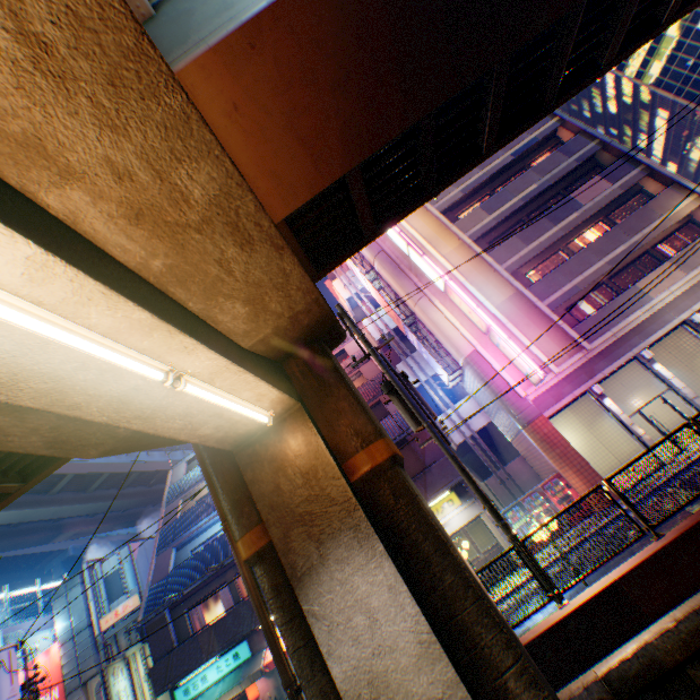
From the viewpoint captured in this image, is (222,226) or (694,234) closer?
(222,226)

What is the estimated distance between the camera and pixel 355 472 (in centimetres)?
619

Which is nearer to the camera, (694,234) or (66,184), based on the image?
(66,184)

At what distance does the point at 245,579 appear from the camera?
21.0 ft

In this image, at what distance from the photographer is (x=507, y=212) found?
2207cm

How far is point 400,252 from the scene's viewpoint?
2328 cm

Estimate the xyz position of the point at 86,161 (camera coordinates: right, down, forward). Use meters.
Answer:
(-2.03, -1.46, 2.80)

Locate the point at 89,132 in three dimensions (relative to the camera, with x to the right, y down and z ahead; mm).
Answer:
(-1924, -1606, 2681)

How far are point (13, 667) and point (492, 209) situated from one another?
2910 cm

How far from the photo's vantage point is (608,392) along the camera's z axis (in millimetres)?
23822

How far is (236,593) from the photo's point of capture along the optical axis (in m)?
18.8

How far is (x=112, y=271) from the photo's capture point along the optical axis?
322 centimetres

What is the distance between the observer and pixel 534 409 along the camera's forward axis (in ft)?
58.3

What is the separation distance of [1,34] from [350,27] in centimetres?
310

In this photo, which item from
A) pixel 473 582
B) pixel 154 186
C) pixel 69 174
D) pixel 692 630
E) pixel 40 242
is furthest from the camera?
pixel 692 630

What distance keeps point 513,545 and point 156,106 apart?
9.44m

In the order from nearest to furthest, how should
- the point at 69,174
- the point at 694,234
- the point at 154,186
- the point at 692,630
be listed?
the point at 69,174 → the point at 154,186 → the point at 692,630 → the point at 694,234

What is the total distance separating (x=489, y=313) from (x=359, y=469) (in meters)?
16.5

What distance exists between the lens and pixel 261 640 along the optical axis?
1748 centimetres

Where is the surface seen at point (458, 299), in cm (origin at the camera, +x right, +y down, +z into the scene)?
(587, -274, 1954)

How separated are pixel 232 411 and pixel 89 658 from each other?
26.2 m

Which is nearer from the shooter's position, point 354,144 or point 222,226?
point 222,226

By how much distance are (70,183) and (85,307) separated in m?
0.96
